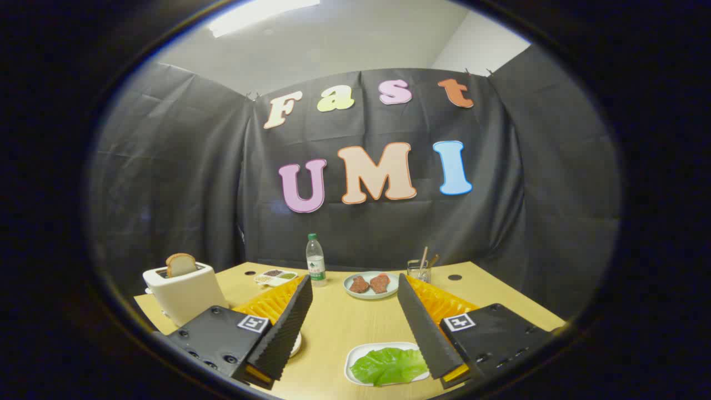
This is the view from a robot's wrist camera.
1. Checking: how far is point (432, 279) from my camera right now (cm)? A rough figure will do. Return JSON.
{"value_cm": 62}
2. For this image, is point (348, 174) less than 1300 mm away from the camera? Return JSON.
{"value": true}
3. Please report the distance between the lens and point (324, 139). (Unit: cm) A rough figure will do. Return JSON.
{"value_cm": 94}
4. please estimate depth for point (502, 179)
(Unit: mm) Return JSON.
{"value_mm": 746}
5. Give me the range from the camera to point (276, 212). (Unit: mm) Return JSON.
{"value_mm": 987}
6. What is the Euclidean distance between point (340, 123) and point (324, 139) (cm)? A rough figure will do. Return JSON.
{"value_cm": 14}
